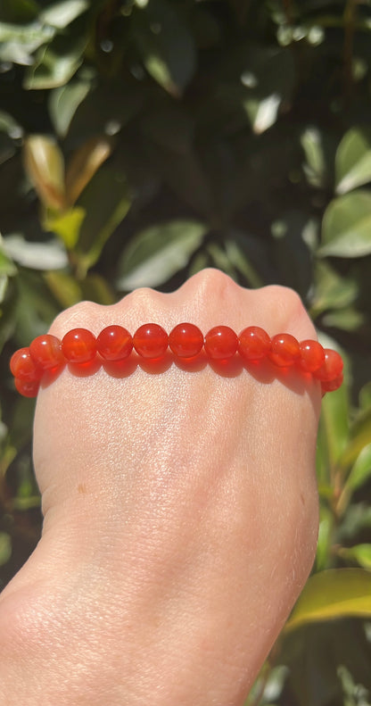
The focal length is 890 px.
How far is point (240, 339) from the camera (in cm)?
21.0
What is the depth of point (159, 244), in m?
0.271
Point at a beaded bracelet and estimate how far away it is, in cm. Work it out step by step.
Position in the image: (178, 344)
Endpoints: (12, 355), (336, 353)
Size in the image = sqrt((336 - 12)^2 + (355 - 353)^2) = 324 px
Real size: about 7.6 cm
Distance from the camera = focal length * real size / size in the image = 890 * 7.6 / 324 = 20.9 cm
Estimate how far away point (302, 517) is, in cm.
20.4
